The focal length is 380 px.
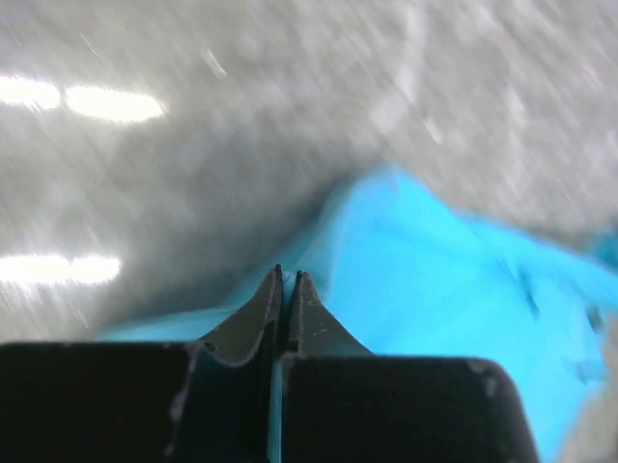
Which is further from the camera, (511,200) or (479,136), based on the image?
(511,200)

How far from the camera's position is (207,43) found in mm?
230

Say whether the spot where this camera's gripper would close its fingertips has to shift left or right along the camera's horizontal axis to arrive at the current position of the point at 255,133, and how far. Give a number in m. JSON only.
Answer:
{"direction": "left", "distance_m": 0.029}

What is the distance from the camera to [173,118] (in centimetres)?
23.3

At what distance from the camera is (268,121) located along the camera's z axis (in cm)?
25.4

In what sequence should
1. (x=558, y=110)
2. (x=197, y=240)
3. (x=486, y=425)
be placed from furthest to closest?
(x=558, y=110)
(x=197, y=240)
(x=486, y=425)

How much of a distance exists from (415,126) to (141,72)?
198 mm

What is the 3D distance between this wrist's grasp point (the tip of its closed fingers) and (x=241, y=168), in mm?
129

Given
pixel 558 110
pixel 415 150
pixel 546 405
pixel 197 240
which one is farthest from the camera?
pixel 546 405

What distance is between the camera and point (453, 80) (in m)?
0.30

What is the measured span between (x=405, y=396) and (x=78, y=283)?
25.5 cm

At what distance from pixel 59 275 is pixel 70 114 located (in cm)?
9.7

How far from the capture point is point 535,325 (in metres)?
0.40

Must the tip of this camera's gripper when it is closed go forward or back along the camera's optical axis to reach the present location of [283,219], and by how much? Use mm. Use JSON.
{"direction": "forward", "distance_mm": 126}

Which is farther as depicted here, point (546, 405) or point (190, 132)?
point (546, 405)

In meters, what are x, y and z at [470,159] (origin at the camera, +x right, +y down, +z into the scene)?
(0.141, -0.064, 0.324)

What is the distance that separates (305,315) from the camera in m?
0.10

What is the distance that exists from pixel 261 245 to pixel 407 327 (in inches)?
5.93

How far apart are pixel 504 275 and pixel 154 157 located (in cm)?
32.8

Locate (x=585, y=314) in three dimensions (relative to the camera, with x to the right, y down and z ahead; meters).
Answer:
(0.321, 0.094, 0.431)

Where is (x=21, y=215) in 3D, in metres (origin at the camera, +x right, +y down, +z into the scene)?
(-0.165, -0.011, 0.216)

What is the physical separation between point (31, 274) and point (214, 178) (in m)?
0.12

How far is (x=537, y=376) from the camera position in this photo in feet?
1.36

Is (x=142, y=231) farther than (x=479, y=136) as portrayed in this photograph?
No

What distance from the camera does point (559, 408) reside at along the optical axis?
44.4 centimetres

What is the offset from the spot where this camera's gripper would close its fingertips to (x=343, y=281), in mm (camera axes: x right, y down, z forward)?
(33, 19, 143)

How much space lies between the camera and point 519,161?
1.132ft
